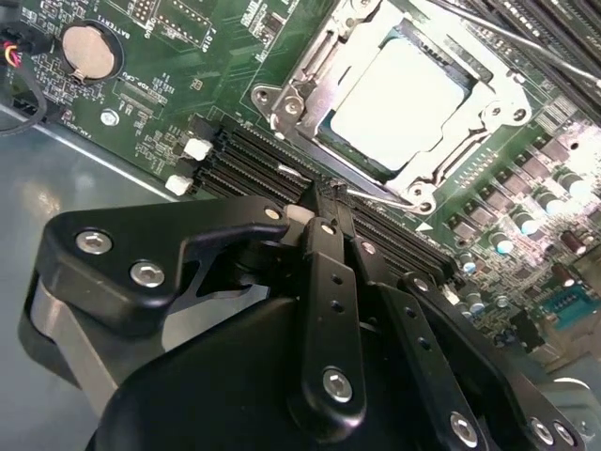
range offset the coin battery at column 87, row 49 behind the spot at column 435, row 414 ... 8 cm.
point-to-point distance the coin battery at column 87, row 49–the cpu cover at column 315, row 85 ... 9 cm.
camera-to-cpu cover at column 315, row 85 distance ... 15 cm.
farther from camera (the spot at column 593, row 261 vs the spot at column 130, row 32) ... The spot at column 593, row 261.
depth reading for the spot at column 528, row 43 ... 14 cm.
the spot at column 364, row 270 depth value ... 11 cm.
the spot at column 44, row 311 distance from lens ... 7 cm.
